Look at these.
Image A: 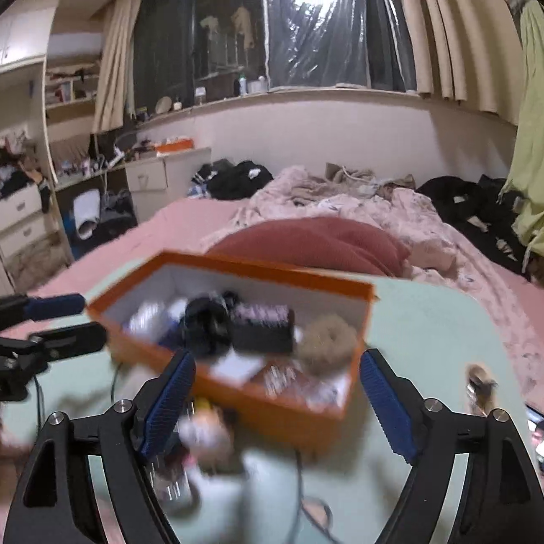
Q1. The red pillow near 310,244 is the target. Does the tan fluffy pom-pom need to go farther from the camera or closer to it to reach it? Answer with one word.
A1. Farther

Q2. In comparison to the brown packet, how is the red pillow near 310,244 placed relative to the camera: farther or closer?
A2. Farther

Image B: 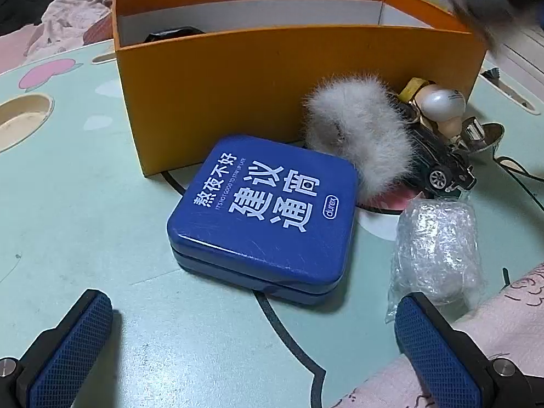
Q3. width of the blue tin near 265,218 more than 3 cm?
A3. Yes

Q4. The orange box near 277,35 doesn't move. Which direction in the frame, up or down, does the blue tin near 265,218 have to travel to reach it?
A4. Up

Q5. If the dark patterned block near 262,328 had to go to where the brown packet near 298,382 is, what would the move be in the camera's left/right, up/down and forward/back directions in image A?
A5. 2.8 cm to the right / 3.8 cm down / 2.8 cm back

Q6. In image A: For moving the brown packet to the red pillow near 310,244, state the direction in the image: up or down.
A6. Up

